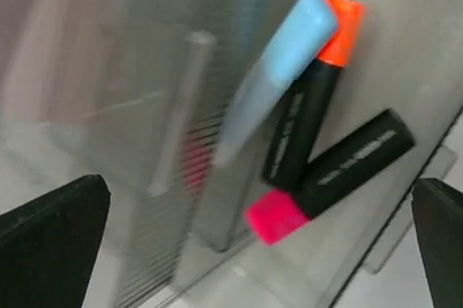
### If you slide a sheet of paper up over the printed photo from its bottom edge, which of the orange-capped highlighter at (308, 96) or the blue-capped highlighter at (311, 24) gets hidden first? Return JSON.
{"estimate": "the orange-capped highlighter"}

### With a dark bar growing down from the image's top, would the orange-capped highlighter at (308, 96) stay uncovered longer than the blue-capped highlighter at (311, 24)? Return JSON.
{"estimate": "yes"}

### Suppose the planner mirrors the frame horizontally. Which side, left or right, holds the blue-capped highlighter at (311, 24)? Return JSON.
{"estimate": "left"}

